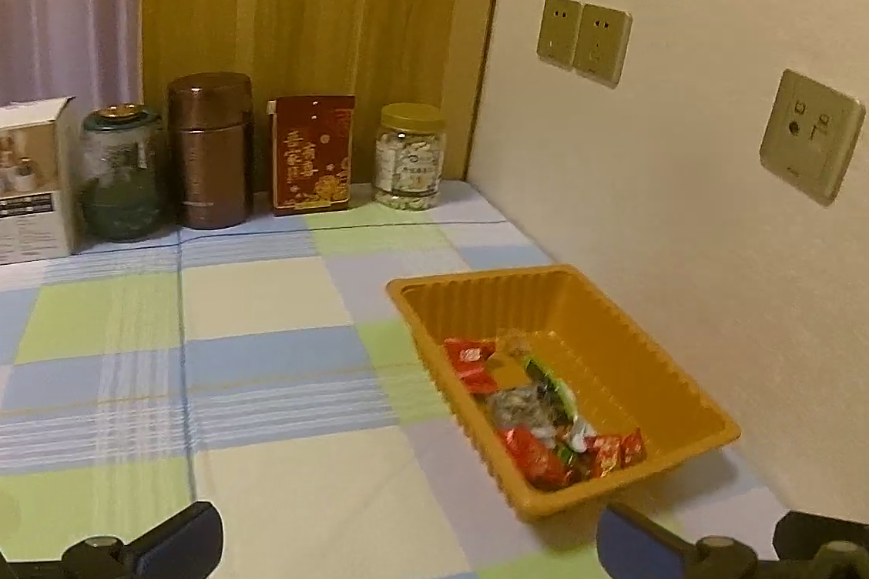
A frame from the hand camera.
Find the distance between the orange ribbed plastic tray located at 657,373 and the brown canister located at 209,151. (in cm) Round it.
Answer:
Roughly 57 centimetres in a straight line.
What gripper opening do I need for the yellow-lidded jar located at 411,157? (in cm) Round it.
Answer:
Approximately 9 centimetres.
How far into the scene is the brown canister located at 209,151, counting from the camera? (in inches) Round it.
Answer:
The camera is 25 inches from the brown canister located at 209,151.
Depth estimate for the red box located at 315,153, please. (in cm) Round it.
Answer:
It's 71 centimetres away.
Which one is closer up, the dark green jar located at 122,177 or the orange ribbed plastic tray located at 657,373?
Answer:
The orange ribbed plastic tray is closer to the camera.
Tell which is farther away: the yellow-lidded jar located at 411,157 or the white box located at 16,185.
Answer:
That would be the yellow-lidded jar.
